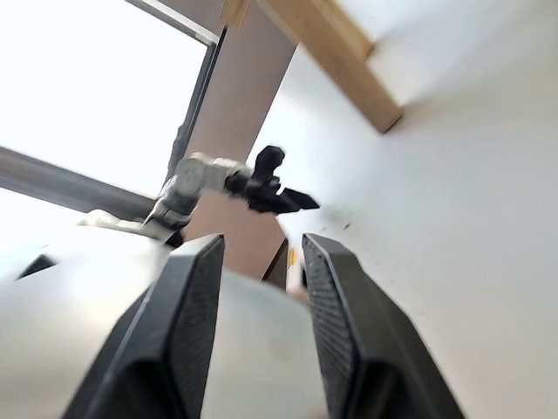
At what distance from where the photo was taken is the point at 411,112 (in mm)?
309

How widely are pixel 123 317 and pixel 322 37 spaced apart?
319mm

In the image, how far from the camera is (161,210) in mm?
488

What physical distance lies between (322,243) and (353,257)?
0.014 meters

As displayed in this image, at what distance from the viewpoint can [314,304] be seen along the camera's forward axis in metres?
0.088

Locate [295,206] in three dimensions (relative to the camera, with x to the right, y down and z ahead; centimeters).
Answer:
(3.4, -2.9, 42.8)

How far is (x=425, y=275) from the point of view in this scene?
0.232m

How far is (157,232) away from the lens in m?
0.486

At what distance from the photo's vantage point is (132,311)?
6.2 cm

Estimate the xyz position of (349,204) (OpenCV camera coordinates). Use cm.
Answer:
(10.4, -2.7, 36.8)

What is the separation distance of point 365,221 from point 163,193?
0.359m

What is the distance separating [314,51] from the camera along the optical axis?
11.37 inches

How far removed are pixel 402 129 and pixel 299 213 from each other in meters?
0.236

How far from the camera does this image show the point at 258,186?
0.424 metres

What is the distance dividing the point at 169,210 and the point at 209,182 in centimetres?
9.5

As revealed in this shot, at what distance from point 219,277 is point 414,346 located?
0.061 m

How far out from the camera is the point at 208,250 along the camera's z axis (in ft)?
0.268

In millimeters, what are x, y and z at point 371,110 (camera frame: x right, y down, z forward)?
(118, -138, 322)
